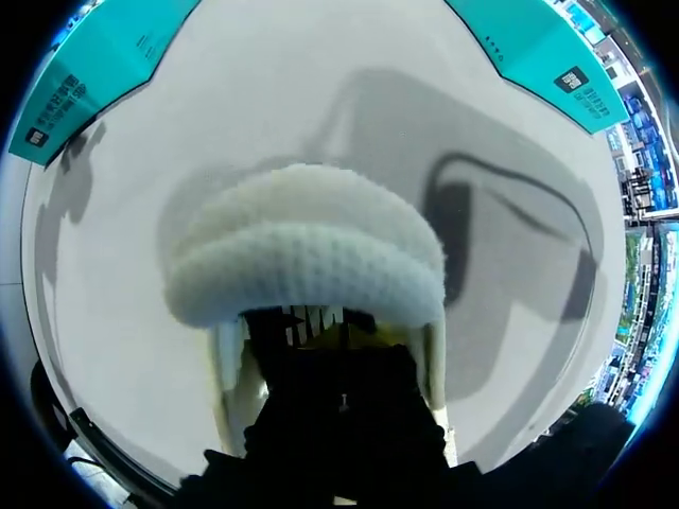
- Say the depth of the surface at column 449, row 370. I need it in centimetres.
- 14.8cm
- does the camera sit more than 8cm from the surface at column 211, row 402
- yep
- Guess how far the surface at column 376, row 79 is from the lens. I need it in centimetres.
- 14.9cm
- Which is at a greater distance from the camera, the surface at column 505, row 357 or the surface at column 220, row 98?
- the surface at column 505, row 357
